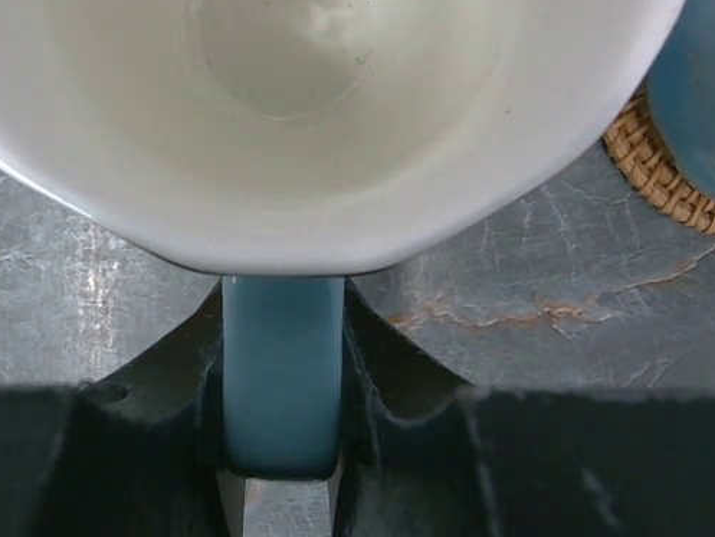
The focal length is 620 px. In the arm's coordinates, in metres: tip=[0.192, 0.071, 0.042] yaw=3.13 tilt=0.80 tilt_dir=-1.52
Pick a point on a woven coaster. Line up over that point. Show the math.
Woven coaster: at (633, 138)
Going straight down, the gripper lands at: (286, 274)
Offset right in the picture ~ 0.094 m
Offset up in the picture ~ 0.033 m
Picture right, in the arm's axes = (cos(yaw), sin(yaw)) = (cos(3.13), sin(3.13)) = (-1.000, 0.012)
Picture up, in the arm's axes = (-sin(yaw), cos(yaw)) = (-0.012, -1.000)
Move = offset right * picture right + offset up * picture up = 0.094 * (-1.000, 0.012) + 0.033 * (-0.012, -1.000) = (-0.094, -0.032) m
New position = tip + move = (0.192, 0.071) + (-0.094, -0.032) = (0.098, 0.039) m
Distance to move = sqrt((-0.094)**2 + (-0.032)**2) = 0.099 m
Lined up before the move (within 0.02 m)? 0.099 >= 0.02, so no
